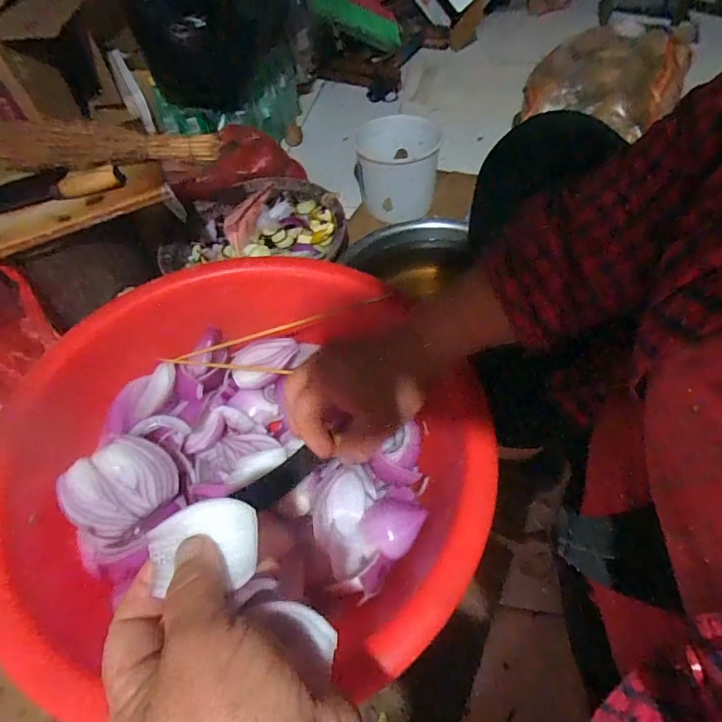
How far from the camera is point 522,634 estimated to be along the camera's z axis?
554 millimetres

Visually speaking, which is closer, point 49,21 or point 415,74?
point 49,21

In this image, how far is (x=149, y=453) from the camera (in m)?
0.39

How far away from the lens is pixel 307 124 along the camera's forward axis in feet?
3.96

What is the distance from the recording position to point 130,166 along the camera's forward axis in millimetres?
694

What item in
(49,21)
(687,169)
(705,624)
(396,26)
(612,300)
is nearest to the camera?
(705,624)

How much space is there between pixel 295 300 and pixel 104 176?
39.0cm

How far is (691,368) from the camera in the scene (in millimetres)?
169

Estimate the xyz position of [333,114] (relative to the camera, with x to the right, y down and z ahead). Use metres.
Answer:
(-0.076, -0.667, 1.223)

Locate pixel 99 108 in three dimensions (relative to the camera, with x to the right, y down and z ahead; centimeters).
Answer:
(-59.4, -57.6, 102.6)

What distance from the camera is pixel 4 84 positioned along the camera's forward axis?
0.80 meters

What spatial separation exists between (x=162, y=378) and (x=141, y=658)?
276 mm

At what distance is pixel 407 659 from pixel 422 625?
1.9cm

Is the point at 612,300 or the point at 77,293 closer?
the point at 612,300

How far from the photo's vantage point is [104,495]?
1.172ft

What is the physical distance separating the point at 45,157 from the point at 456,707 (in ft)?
2.94

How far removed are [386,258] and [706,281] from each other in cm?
68.8

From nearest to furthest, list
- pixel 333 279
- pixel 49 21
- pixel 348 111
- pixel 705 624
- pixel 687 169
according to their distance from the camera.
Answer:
1. pixel 705 624
2. pixel 687 169
3. pixel 333 279
4. pixel 49 21
5. pixel 348 111

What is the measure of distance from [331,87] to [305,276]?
3.795 feet

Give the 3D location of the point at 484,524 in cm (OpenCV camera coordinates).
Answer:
(8.1, 10.7, 30.8)

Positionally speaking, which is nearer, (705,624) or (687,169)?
(705,624)

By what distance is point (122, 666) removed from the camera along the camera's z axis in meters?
0.20

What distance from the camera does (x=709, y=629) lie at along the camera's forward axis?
0.488 feet
